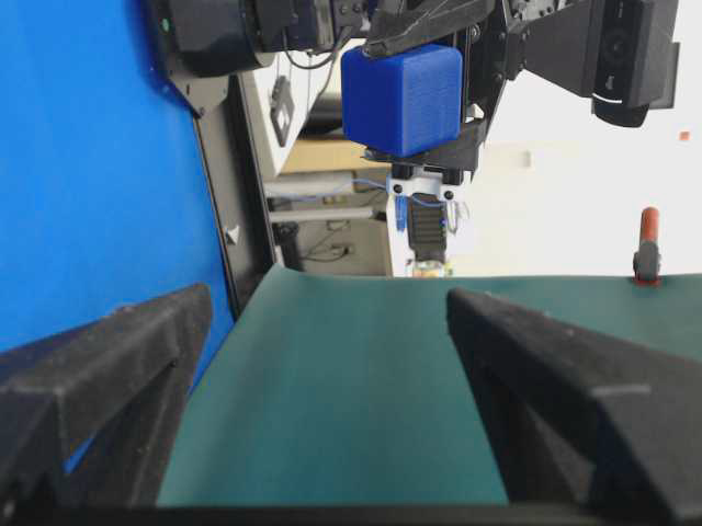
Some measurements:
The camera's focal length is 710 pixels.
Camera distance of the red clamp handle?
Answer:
94.5 cm.
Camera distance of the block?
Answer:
29.6 cm.
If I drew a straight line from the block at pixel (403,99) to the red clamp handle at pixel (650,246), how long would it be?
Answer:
75.3 cm.
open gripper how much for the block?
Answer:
5.3 cm.
